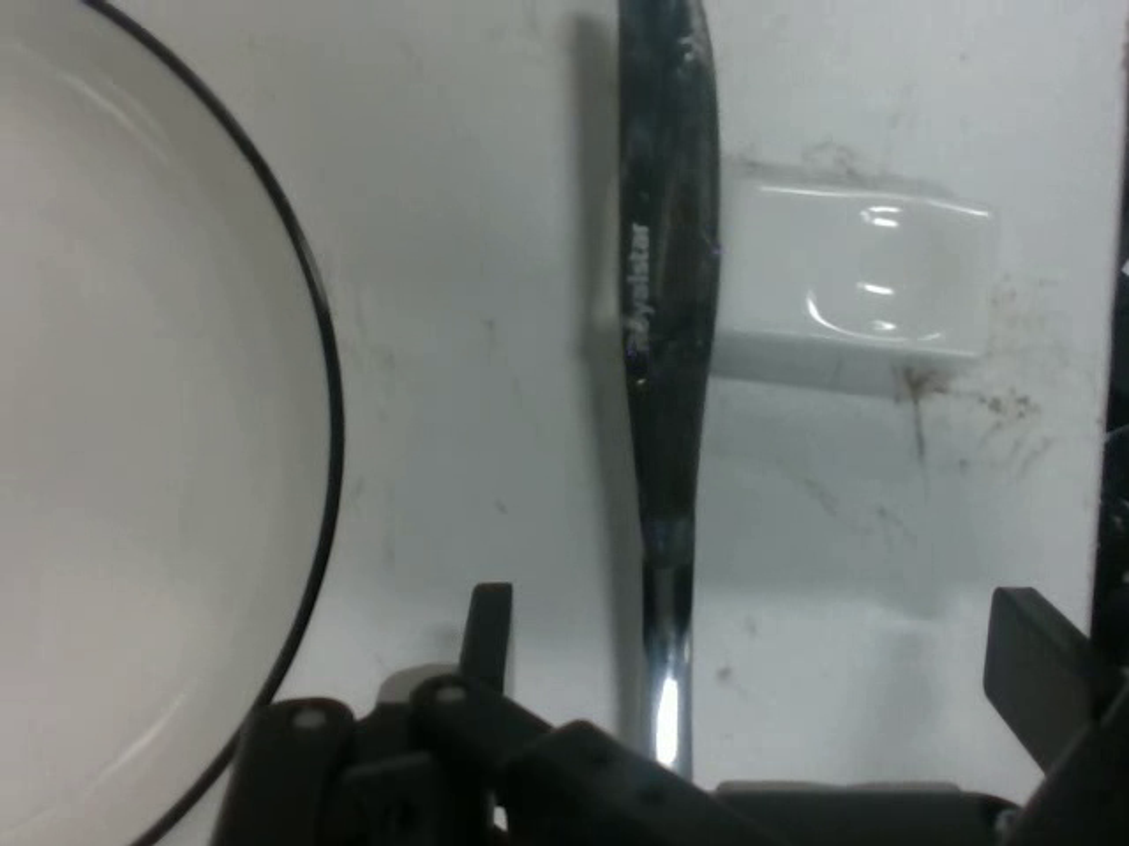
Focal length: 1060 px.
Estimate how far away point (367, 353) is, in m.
0.223
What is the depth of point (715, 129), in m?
0.211
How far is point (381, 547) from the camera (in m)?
0.222
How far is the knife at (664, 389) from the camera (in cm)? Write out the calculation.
Physical size ~ 1.6 cm
Opposite edges: (627, 389), (706, 389)
Size in pixels = 706 - 627 = 79 px
Distance from the camera = focal length * physical size / size in pixels = 1060 * 1.6 / 79 = 21.5 cm
